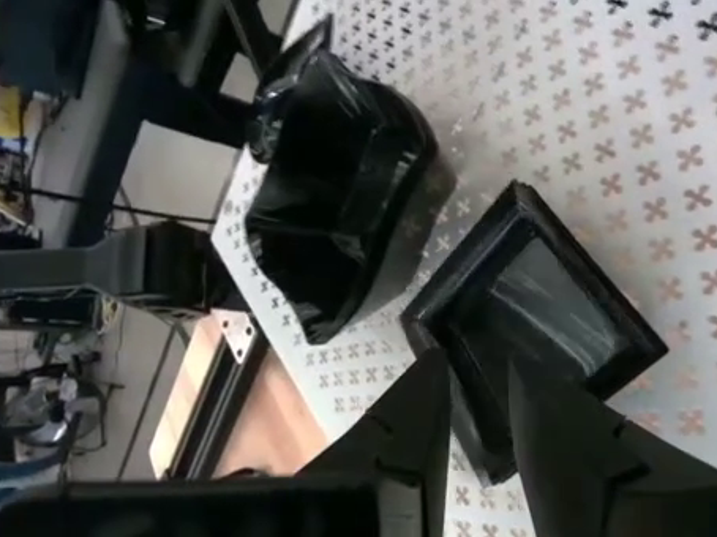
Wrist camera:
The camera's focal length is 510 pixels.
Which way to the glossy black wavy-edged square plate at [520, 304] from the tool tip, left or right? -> Right.
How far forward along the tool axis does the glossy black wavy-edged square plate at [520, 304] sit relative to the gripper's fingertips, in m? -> About 0.045 metres.
